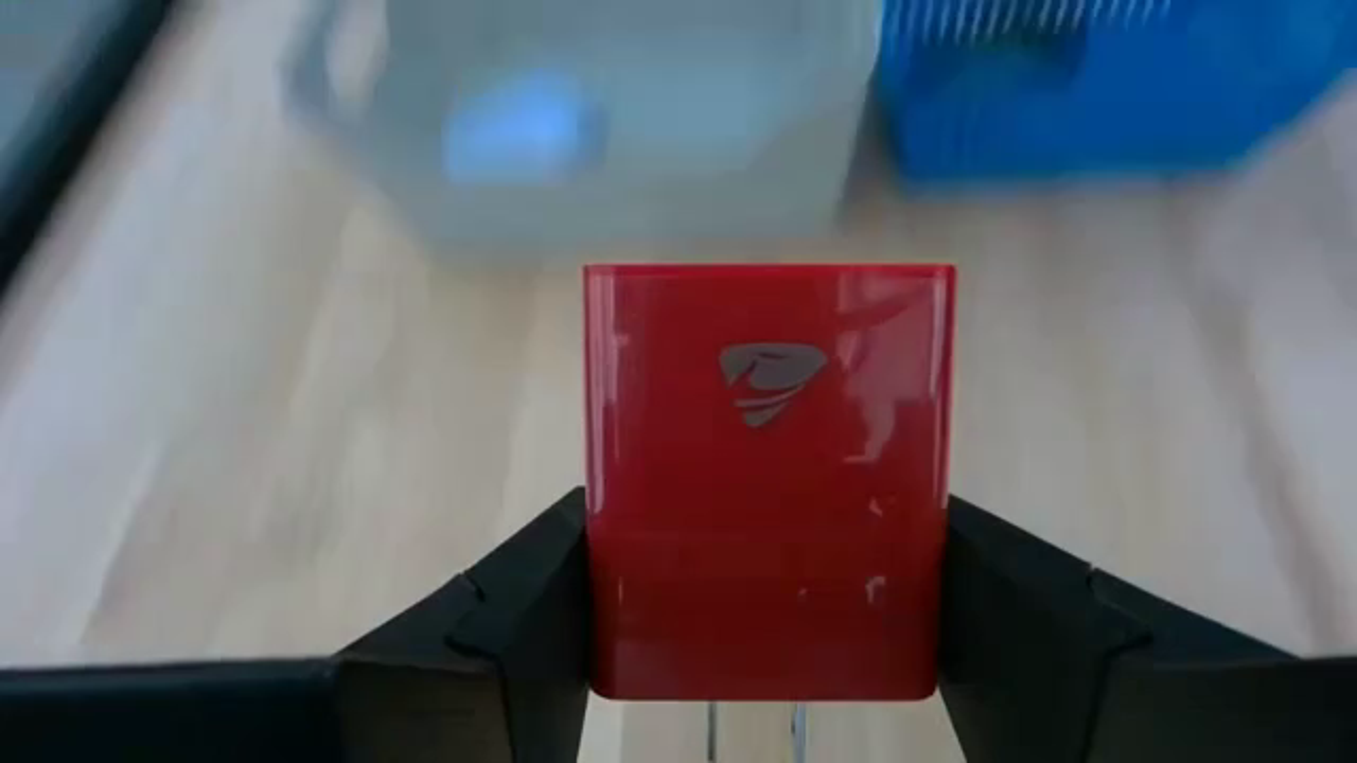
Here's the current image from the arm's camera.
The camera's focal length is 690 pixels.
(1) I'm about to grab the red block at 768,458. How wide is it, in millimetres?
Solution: about 43 millimetres
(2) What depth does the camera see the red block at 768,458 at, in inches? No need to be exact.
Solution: about 3 inches
